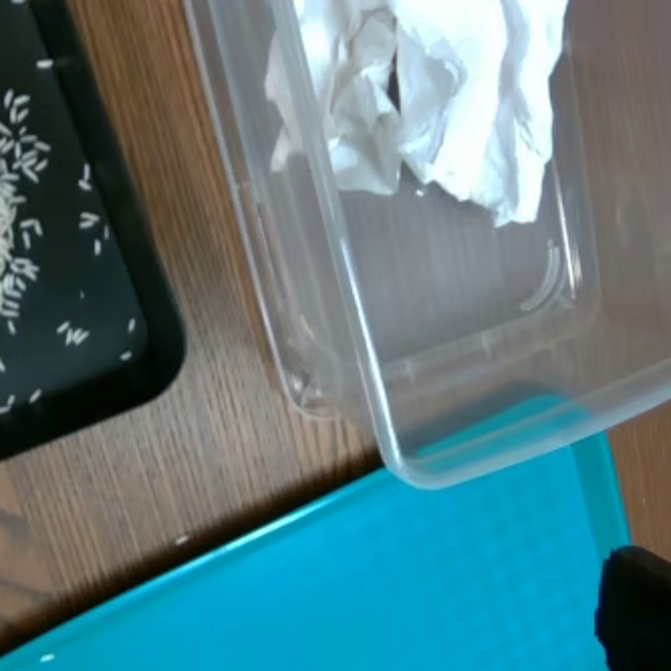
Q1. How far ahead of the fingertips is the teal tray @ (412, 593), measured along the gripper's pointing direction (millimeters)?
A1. 188

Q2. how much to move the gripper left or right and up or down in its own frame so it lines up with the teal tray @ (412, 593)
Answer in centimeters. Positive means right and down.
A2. (6.6, 20.7)

